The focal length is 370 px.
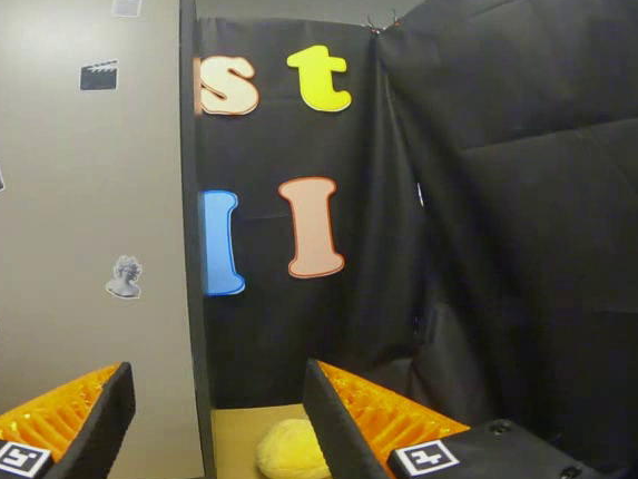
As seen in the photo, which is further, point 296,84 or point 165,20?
point 296,84

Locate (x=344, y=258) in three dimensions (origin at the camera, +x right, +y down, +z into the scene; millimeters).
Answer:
(71, 59, 961)

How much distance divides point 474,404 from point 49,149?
1040 mm

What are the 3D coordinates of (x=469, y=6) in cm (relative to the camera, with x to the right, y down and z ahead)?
(44.1, -63.0, 66.2)

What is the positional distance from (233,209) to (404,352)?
0.66 meters

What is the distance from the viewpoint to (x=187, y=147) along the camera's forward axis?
337mm

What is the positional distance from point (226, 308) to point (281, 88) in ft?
2.31

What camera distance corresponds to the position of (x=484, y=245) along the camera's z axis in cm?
75.9

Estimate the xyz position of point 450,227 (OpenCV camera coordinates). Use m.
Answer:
(0.336, -0.028, 0.859)

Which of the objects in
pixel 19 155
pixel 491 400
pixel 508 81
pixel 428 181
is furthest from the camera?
pixel 428 181

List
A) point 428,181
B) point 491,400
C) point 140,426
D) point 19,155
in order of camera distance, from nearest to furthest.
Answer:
point 19,155 → point 140,426 → point 491,400 → point 428,181

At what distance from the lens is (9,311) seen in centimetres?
25.8

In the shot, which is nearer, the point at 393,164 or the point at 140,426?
the point at 140,426

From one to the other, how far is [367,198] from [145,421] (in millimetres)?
827

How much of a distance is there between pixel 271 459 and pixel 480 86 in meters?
0.93

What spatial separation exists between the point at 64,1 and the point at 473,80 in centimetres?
82.1

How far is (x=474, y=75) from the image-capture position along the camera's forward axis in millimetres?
701

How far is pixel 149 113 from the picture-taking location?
1.052 feet

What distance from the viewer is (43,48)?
26.7cm

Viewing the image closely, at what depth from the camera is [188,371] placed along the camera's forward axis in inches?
13.44

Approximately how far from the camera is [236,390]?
85.8cm

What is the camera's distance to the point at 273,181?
2.985 ft
